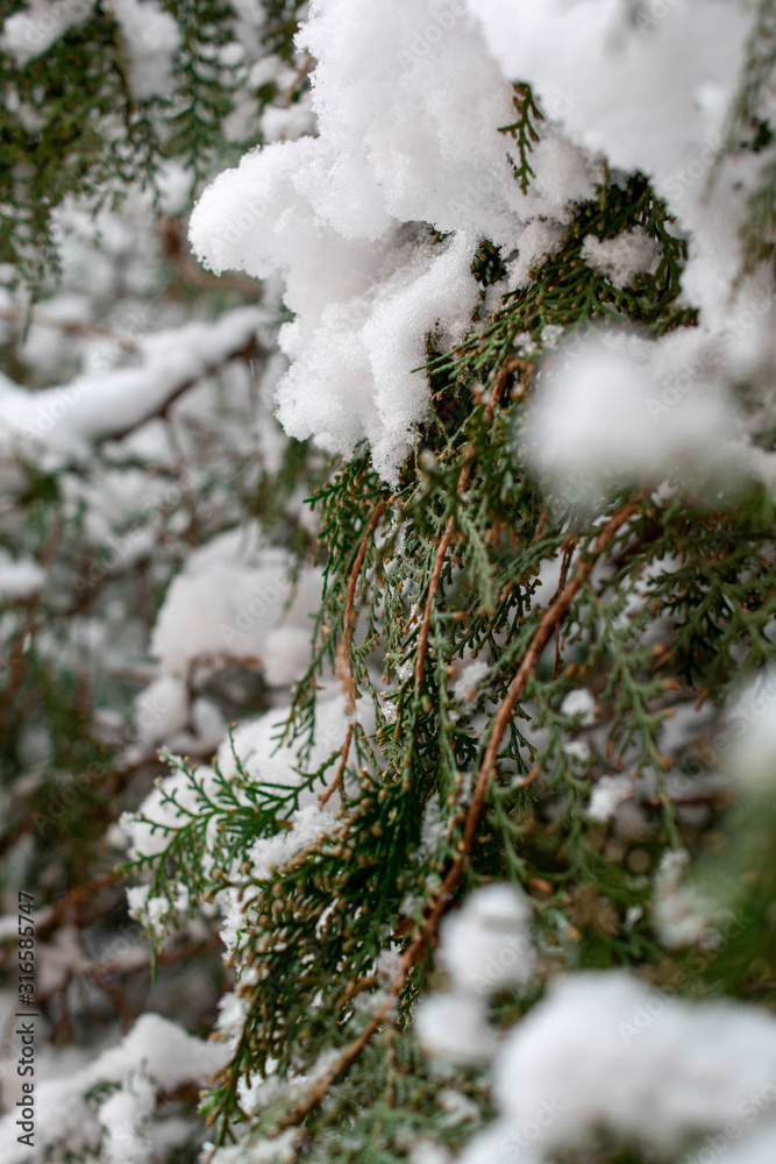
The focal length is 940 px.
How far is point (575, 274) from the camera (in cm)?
27.5
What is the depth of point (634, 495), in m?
0.26
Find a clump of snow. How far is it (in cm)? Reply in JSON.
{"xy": [631, 420], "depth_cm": 23.7}
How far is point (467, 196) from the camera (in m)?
0.29
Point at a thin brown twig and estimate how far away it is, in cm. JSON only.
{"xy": [474, 811], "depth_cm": 25.9}
